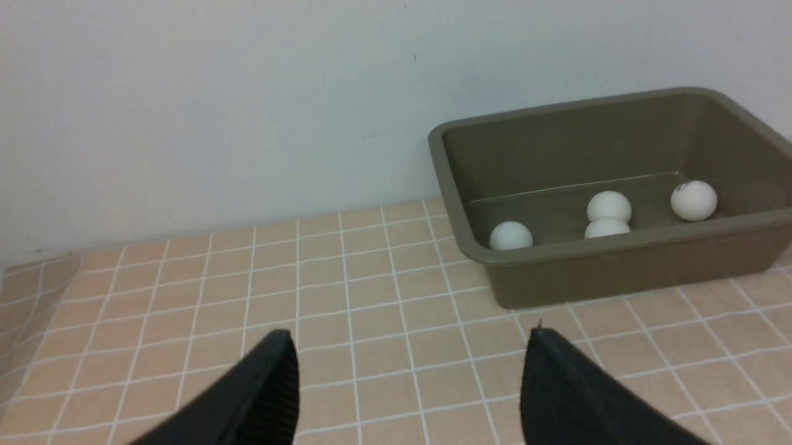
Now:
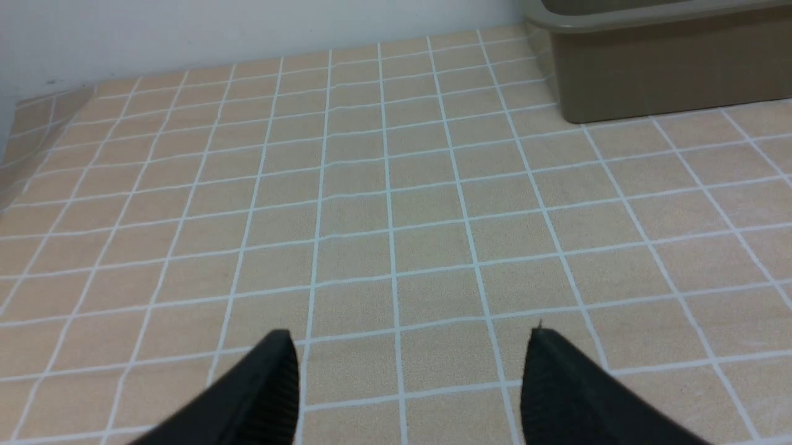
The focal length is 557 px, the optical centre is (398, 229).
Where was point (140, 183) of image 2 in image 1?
[133, 372]
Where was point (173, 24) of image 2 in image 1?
[156, 203]
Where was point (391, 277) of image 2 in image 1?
out of view
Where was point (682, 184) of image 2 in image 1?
hidden
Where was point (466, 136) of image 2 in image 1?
[418, 320]
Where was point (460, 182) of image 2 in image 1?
[414, 371]
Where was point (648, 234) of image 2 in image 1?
hidden
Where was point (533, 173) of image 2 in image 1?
[474, 362]
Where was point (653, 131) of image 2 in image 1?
[569, 318]
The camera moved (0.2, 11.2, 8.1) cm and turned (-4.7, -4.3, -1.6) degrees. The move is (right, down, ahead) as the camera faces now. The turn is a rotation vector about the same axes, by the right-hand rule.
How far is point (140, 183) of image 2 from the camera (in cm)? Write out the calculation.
Same point in image 1: (133, 372)
Lens distortion: small
Without the rotation = (133, 372) rotated by (4.7, 4.3, 1.6) degrees = (183, 314)
Shift in y = 314 - 183 = 131 px
Pixels from centre = 314 - 229 = 85 px
Depth = (focal length × move down - pixels from centre × move ahead) / shift = (557 × 11.2 - 85 × 8.1) / 131 = (6238.4 - 688.5) / 131 = 5549.9 / 131 = 42.4 cm
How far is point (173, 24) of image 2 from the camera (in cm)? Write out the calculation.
Same point in image 1: (156, 203)
Lens distortion: small
Without the rotation = (156, 203) rotated by (4.7, 4.3, 1.6) degrees = (204, 152)
Shift in y = 152 - 24 = 128 px
Pixels from centre = 152 - 229 = -77 px
Depth = (focal length × move down - pixels from centre × move ahead) / shift = (557 × 11.2 - (-77) × 8.1) / 128 = (6238.4 - (-623.7)) / 128 = 6862.1 / 128 = 53.6 cm
